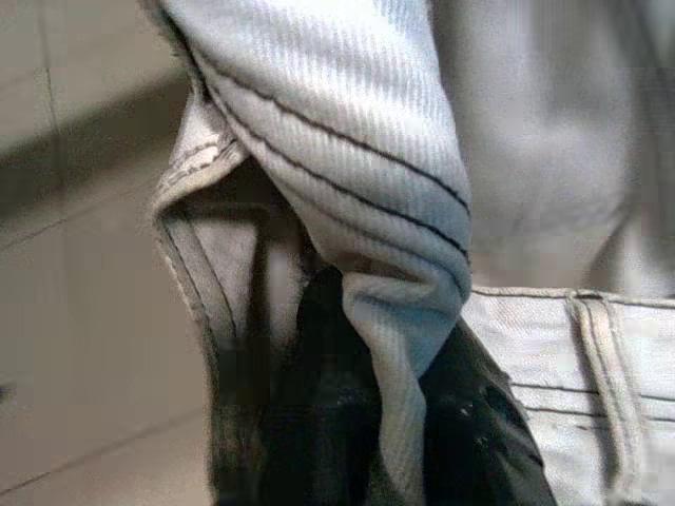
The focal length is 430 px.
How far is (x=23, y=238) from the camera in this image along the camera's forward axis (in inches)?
38.73

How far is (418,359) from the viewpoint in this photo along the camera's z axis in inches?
2.37

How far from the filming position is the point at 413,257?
5.8 cm

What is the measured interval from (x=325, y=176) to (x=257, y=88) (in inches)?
0.66

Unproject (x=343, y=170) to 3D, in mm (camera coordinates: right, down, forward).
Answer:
(0, -12, 57)

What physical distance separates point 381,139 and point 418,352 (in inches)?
1.17

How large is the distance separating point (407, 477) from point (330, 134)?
48mm

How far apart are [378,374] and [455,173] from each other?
0.029m

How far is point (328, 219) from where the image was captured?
61 mm

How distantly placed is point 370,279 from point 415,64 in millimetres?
29

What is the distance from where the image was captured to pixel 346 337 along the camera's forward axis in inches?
2.44

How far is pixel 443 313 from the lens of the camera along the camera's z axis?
62 millimetres

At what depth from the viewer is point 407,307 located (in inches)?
2.40

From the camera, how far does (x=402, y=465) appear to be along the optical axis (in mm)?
57

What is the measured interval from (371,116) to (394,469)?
47mm

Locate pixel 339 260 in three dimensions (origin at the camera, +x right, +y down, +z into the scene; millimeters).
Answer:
(0, 1, 66)

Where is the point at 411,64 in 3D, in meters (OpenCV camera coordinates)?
(0.009, -0.025, 0.055)

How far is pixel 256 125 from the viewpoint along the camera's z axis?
62mm
